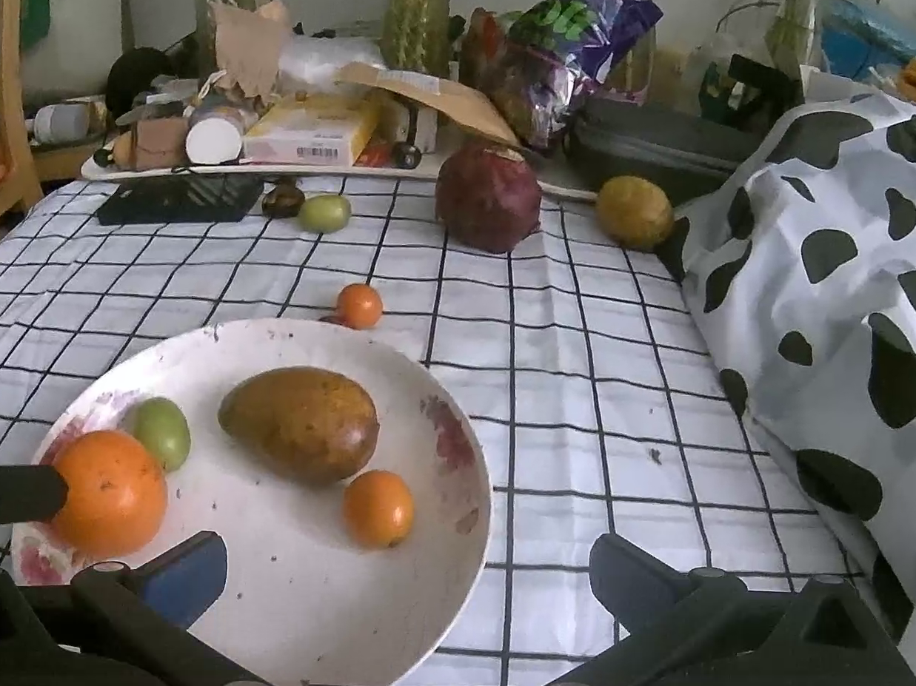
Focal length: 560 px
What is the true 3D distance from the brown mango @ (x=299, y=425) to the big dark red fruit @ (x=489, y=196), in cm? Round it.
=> 22 centimeters
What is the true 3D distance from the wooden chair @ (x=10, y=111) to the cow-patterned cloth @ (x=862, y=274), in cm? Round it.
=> 111 centimeters
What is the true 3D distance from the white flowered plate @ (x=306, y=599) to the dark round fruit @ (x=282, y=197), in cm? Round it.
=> 32 centimeters
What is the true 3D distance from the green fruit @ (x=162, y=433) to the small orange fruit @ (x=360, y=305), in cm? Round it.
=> 13 centimeters
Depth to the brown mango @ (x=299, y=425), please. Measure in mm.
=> 221 millimeters
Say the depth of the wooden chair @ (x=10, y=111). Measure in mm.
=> 649 millimeters
